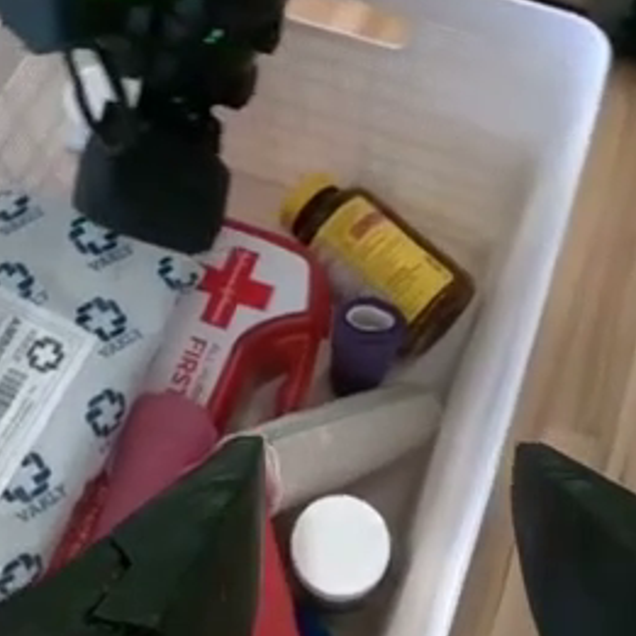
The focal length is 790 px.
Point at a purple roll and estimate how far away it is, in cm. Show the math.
Location: (369, 339)
Edge pixels: (365, 390), (371, 297)
Size in the image = sqrt((371 - 365)**2 + (390 - 297)**2) = 93 px
Physical size ~ 5.9 cm
Distance from the camera = focal length * physical size / size in the image = 790 * 5.9 / 93 = 50.1 cm
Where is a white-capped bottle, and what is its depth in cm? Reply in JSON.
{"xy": [342, 547], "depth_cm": 39.7}
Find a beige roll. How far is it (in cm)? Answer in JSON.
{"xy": [361, 417], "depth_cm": 45.6}
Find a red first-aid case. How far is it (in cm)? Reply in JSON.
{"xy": [252, 300], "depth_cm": 48.2}
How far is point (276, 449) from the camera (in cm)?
41.0
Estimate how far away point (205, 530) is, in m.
0.078
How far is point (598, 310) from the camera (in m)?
0.581
